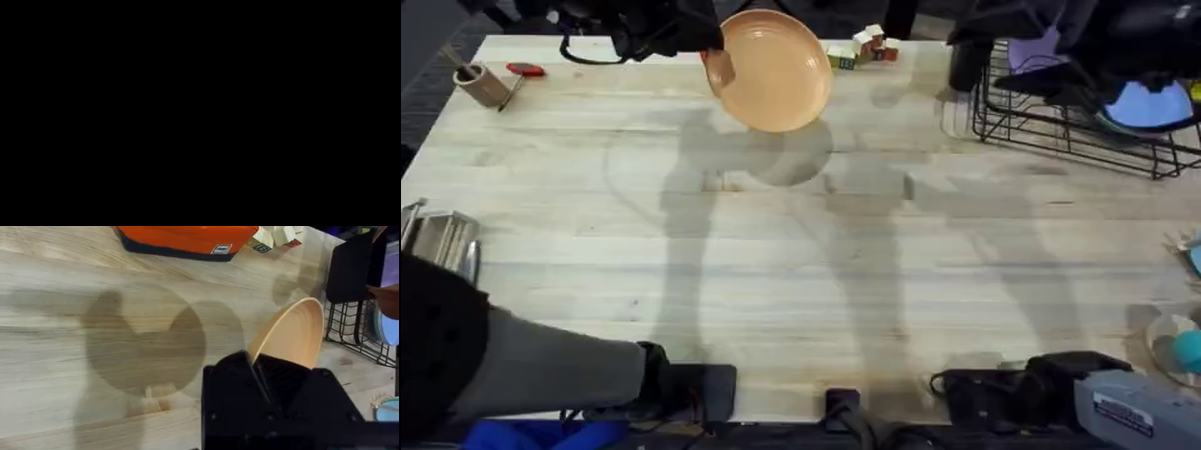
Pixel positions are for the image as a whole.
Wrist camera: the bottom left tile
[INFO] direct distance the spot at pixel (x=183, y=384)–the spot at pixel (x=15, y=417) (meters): 0.23
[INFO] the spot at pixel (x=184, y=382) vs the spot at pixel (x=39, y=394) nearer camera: spot at pixel (x=39, y=394)
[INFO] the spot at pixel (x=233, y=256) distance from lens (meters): 0.43
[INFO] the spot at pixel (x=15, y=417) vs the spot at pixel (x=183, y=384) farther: spot at pixel (x=183, y=384)
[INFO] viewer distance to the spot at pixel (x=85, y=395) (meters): 0.32
